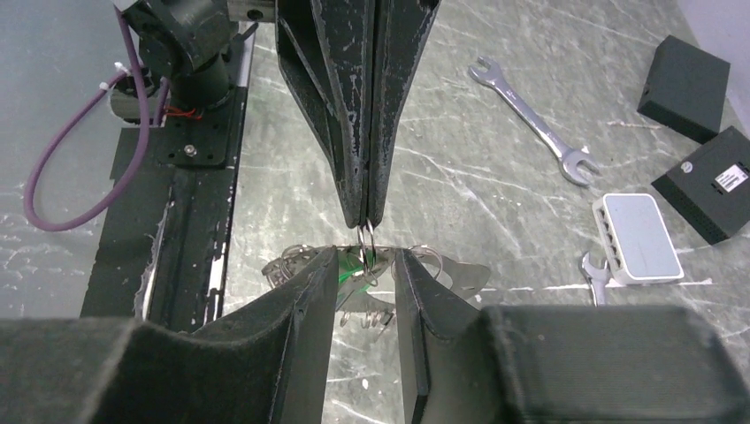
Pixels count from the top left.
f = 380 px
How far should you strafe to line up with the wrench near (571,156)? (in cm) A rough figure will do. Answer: 25 right
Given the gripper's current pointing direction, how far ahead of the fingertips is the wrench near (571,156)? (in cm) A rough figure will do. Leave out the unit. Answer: 28
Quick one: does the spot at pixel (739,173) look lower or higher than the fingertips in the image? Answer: higher
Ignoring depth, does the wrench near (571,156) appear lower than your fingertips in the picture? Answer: no
